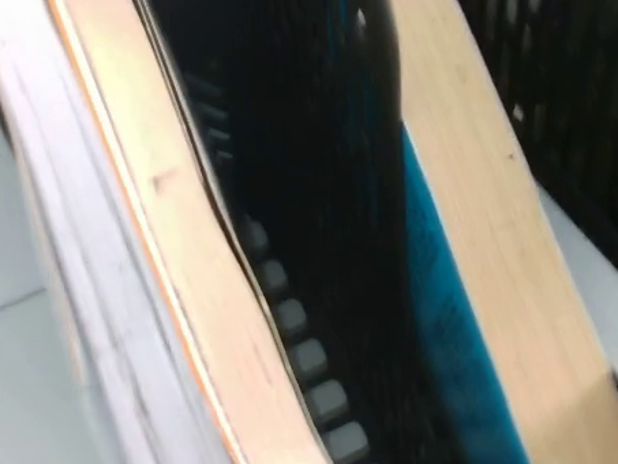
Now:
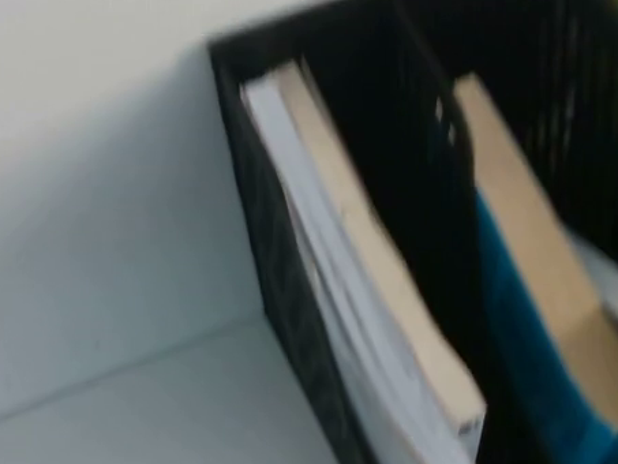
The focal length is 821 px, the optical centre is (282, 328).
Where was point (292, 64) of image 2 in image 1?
out of view
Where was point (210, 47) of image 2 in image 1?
out of view
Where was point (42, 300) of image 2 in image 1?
out of view
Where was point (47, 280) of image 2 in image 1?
out of view
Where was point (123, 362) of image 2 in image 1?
out of view
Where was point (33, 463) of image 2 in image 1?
out of view
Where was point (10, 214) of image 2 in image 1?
out of view
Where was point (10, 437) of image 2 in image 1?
out of view
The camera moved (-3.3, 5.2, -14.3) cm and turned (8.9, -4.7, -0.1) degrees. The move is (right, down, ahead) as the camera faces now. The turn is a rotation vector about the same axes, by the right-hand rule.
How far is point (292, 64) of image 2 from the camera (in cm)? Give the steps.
Match in image 1: out of view, so can't triangulate
Estimated depth ≈ 39.8 cm
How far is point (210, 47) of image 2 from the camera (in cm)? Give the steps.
Match in image 1: out of view, so can't triangulate
Estimated depth ≈ 38.4 cm
